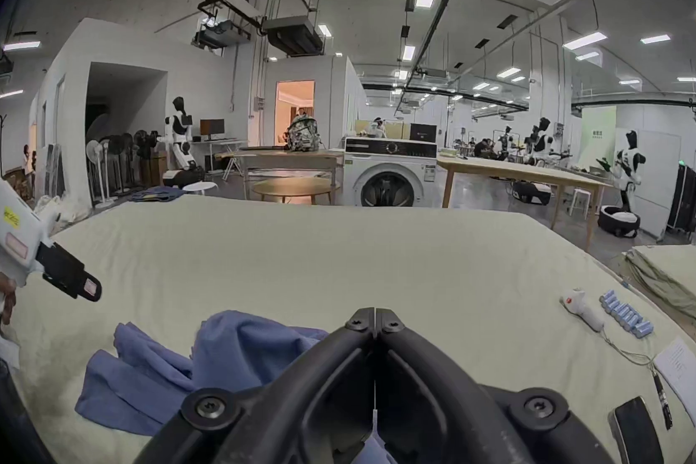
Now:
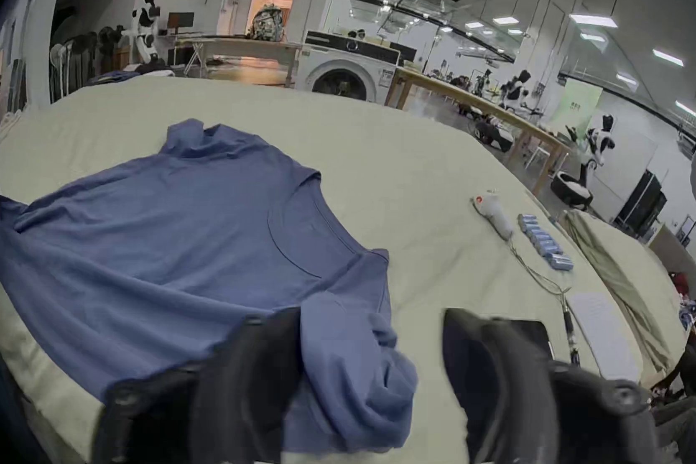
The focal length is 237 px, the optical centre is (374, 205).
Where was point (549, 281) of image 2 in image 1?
[639, 355]
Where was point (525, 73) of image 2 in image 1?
[544, 121]
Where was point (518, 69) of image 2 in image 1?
[536, 118]
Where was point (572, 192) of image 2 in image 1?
[621, 222]
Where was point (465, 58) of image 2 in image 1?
[481, 120]
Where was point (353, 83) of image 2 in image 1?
[395, 181]
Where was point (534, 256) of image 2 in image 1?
[622, 335]
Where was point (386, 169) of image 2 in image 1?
[482, 297]
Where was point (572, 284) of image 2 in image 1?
[656, 345]
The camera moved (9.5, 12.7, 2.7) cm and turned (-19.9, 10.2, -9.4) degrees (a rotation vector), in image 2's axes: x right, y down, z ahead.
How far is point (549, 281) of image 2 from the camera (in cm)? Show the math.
Same point in image 1: (639, 355)
Lens distortion: too large to triangulate
Depth by eye ≈ 32.5 cm
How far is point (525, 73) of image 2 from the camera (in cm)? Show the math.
Same point in image 1: (544, 121)
Lens distortion: too large to triangulate
Depth by eye ≈ 319.9 cm
